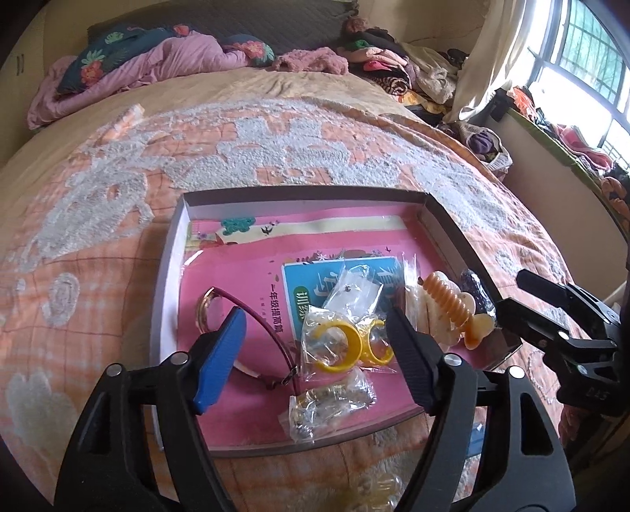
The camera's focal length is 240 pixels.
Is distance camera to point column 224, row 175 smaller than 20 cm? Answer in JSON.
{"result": false}
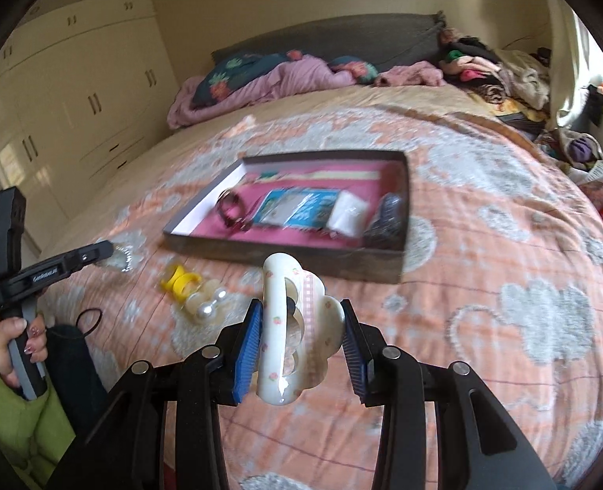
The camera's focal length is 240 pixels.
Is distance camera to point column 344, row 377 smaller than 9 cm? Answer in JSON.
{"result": false}
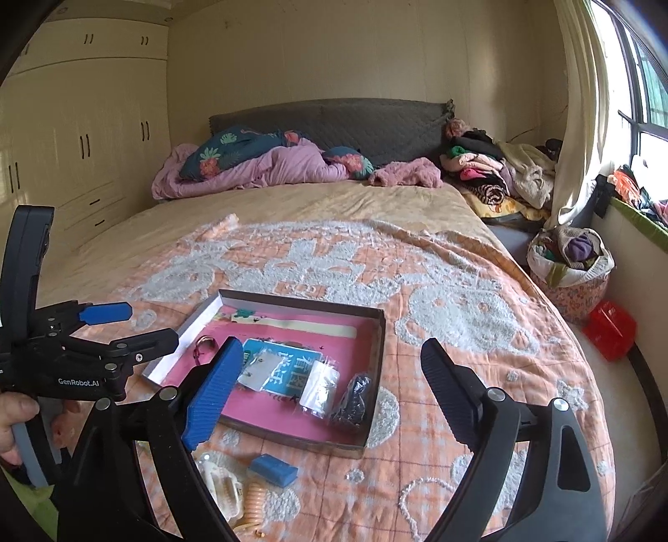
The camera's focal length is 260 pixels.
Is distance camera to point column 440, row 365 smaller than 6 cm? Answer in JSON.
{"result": false}
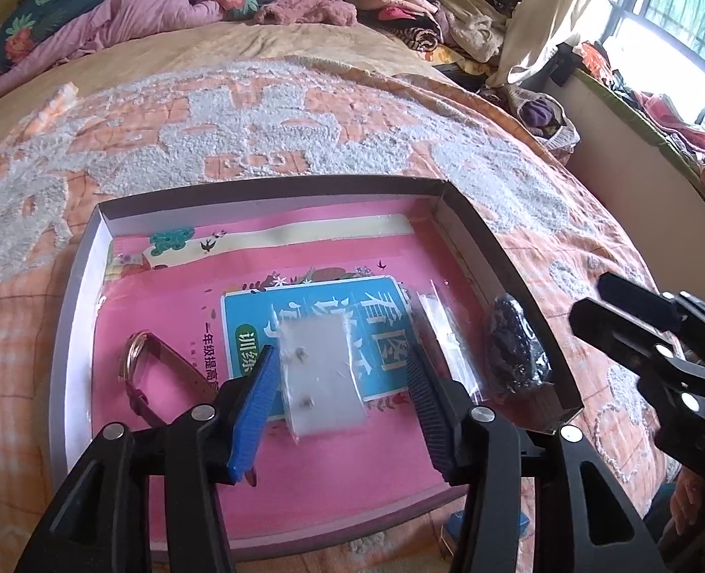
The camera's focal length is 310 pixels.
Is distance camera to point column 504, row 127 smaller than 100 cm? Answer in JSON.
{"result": true}
